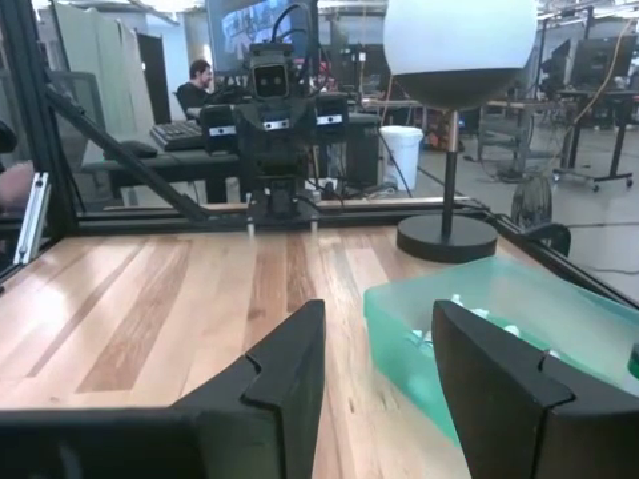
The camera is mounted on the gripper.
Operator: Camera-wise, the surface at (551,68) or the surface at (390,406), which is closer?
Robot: surface at (390,406)
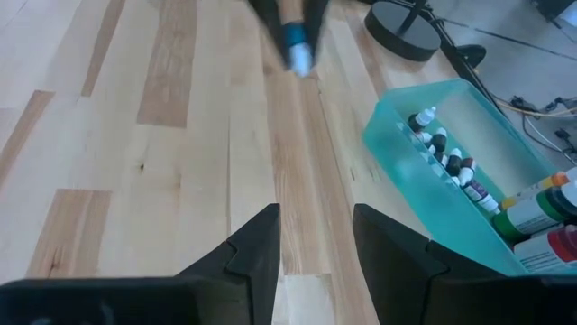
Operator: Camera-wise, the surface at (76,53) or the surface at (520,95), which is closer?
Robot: surface at (76,53)
